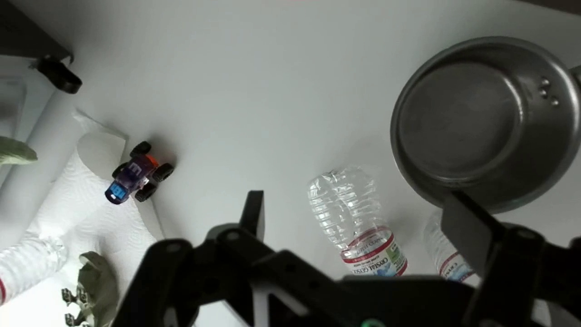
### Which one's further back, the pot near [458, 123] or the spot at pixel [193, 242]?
The spot at pixel [193, 242].

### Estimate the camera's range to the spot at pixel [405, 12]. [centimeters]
Around 36 cm.

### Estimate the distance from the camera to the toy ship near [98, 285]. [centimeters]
Around 46 cm.

